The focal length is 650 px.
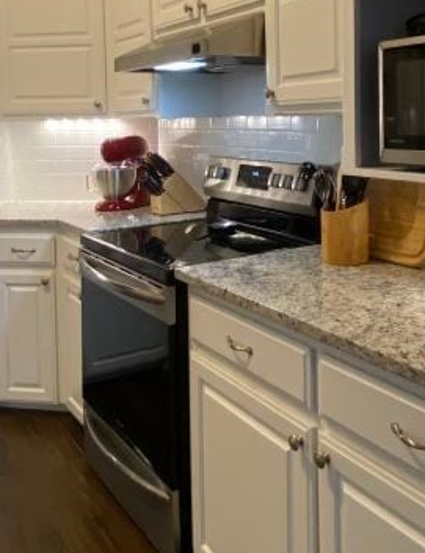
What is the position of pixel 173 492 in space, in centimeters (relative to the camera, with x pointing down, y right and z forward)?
(63, -11, 209)

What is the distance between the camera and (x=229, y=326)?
68.2 inches

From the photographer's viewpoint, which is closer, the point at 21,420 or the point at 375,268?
the point at 375,268

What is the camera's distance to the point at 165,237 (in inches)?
95.3

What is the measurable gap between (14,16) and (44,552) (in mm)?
2382

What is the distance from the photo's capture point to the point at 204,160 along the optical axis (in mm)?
2987

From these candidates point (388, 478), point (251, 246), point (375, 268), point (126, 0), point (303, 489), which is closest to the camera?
point (388, 478)

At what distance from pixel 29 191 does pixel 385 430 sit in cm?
286

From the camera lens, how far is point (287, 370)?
1.53 metres

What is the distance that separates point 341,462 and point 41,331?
201 centimetres

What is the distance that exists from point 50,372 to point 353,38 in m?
2.21

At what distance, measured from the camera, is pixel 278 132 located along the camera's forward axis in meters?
2.46

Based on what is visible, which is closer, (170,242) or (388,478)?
(388,478)

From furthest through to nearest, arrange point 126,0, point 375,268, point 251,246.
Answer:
point 126,0, point 251,246, point 375,268

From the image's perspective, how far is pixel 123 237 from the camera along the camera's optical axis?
2.41m

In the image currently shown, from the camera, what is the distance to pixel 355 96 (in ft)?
5.19

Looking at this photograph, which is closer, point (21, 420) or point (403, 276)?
point (403, 276)

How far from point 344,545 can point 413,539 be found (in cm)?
23

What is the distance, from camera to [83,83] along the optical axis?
3148 millimetres

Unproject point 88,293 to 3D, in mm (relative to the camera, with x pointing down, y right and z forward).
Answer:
(50, -468, 2540)

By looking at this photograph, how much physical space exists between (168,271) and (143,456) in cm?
68

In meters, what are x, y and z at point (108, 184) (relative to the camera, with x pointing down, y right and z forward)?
(-0.45, -0.49, 3.07)

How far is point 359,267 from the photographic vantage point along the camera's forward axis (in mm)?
1863
